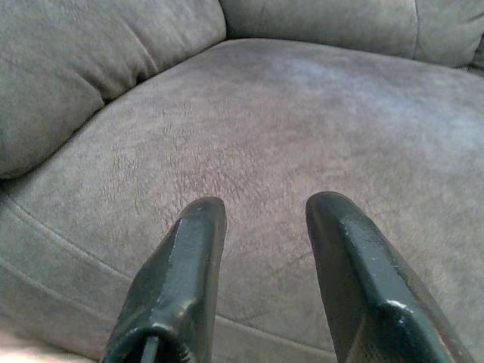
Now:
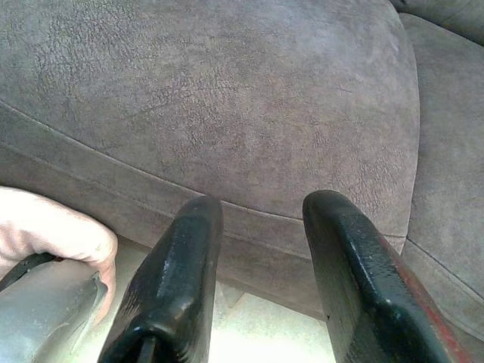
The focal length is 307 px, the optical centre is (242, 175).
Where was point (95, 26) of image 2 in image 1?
[220, 174]
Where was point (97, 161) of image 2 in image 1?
[237, 337]
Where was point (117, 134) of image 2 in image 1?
[263, 300]
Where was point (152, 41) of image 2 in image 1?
[283, 176]
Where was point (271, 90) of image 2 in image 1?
[440, 204]
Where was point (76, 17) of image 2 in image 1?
[200, 170]
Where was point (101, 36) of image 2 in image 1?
[229, 184]
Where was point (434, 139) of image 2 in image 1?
out of view
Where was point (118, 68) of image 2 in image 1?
[253, 216]
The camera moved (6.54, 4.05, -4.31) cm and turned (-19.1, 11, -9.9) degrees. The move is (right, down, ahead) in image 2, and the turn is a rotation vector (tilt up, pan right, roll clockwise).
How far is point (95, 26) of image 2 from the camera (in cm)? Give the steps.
Same point in image 1: (220, 174)
Lens distortion: small
Without the rotation = (220, 174) rotated by (19.1, -11, 9.9) degrees = (166, 56)
Parallax in x = 166 - 95 = 71 px
Pixels from centre = 166 - 242 = -76 px
Depth = (focal length · move right - pixels from centre · move ahead) / parallax = (307 · 6.54 - (-76) · (-4.31)) / 71 = (2007.78 - 327.56) / 71 = 1680.22 / 71 = 23.7 cm
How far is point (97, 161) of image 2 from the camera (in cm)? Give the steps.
Same point in image 1: (237, 337)
Lens distortion: small
Without the rotation = (237, 337) rotated by (19.1, -11, 9.9) degrees = (163, 217)
Parallax in x = 163 - 97 = 66 px
Pixels from centre = 163 - 242 = -79 px
Depth = (focal length · move right - pixels from centre · move ahead) / parallax = (307 · 6.54 - (-79) · (-4.31)) / 66 = (2007.78 - 340.49) / 66 = 1667.29 / 66 = 25.3 cm
